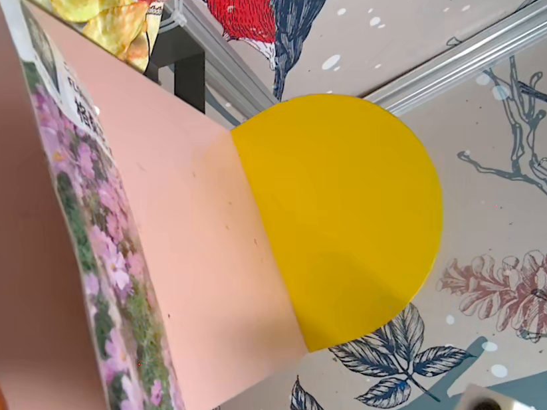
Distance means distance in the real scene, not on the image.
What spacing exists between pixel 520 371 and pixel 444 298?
0.123 metres

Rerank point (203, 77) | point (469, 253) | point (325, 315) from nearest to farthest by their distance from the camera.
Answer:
point (325, 315), point (203, 77), point (469, 253)

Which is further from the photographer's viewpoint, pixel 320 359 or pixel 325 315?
pixel 320 359

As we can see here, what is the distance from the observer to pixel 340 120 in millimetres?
408

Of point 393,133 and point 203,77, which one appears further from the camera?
point 203,77

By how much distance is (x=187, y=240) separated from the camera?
0.858ft

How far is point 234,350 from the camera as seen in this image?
26.0cm

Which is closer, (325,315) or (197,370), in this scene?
(197,370)

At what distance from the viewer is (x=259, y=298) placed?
0.336 metres

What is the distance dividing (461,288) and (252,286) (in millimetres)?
501

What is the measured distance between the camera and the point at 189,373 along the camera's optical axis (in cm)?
20.4

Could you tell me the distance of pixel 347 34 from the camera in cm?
66.5

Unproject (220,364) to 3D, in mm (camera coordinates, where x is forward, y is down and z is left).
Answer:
(237, 80, 28)

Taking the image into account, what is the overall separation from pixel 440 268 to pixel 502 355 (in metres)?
0.132

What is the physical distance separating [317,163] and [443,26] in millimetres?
418

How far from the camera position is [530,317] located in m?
0.716

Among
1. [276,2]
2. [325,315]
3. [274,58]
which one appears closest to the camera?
[325,315]

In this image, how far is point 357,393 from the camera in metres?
0.762

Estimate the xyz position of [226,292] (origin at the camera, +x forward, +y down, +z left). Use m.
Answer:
(0.283, 0.052, 0.031)

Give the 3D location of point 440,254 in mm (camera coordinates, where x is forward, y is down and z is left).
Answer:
(763, 74, -232)

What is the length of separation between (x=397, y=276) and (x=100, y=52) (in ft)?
0.867

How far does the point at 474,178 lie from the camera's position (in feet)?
2.520

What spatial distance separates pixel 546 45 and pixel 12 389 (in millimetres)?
823
